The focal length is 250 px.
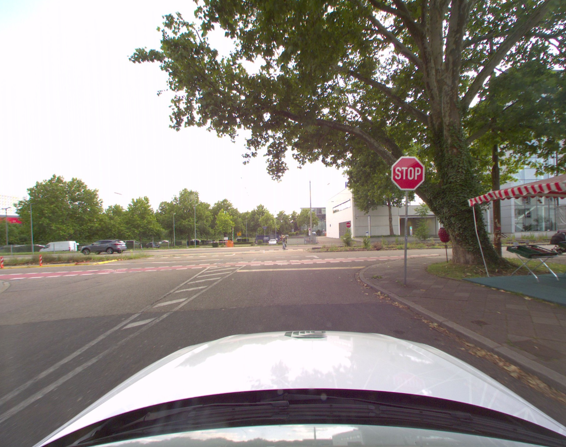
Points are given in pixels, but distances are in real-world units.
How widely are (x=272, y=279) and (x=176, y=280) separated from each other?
3.58m

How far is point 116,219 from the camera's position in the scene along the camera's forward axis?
205 ft

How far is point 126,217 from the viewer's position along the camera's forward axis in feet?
218

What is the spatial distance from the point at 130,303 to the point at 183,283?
7.45 ft

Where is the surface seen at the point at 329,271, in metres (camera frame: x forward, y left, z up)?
(10.16, -1.95, -1.96)

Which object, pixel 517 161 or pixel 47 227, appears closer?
pixel 517 161

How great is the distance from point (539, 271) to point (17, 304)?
14.3 meters

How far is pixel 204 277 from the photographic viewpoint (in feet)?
30.9

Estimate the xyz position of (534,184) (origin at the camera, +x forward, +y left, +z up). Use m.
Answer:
(5.12, -5.51, 0.84)

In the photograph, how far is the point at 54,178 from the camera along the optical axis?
5724 cm

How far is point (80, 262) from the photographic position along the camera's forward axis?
19.7 m

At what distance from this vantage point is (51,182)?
57.2 meters

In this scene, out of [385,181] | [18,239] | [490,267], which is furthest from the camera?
[18,239]

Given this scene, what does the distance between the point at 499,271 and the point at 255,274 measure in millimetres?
8005

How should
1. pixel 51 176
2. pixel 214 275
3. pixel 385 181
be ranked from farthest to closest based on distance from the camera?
pixel 51 176 > pixel 385 181 > pixel 214 275

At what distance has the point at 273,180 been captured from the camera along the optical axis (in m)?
13.3

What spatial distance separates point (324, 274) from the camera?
945 centimetres

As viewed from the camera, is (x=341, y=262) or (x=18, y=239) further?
(x=18, y=239)

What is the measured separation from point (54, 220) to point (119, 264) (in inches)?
1938

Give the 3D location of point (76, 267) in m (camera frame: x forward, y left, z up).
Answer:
(16.36, 12.50, -2.68)

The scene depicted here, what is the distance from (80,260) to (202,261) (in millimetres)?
10135

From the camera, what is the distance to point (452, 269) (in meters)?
7.63

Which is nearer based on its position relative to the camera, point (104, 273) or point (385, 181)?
point (385, 181)
